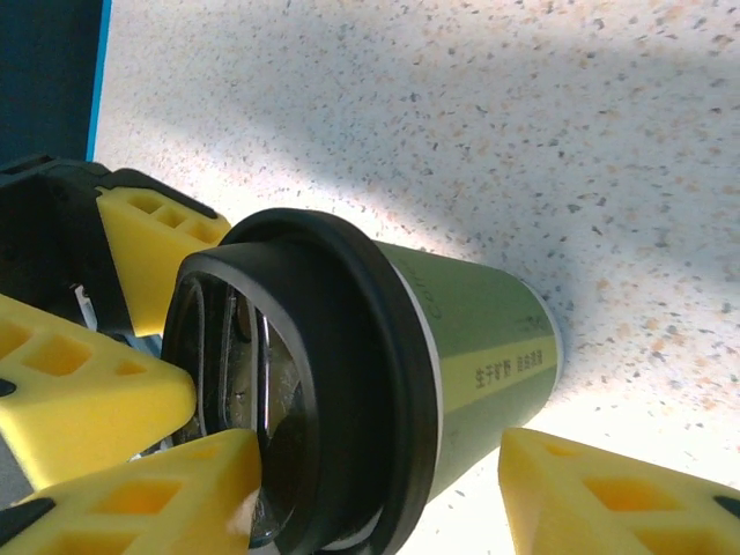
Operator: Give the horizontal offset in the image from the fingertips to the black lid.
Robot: Something like 0.2 in to the left.
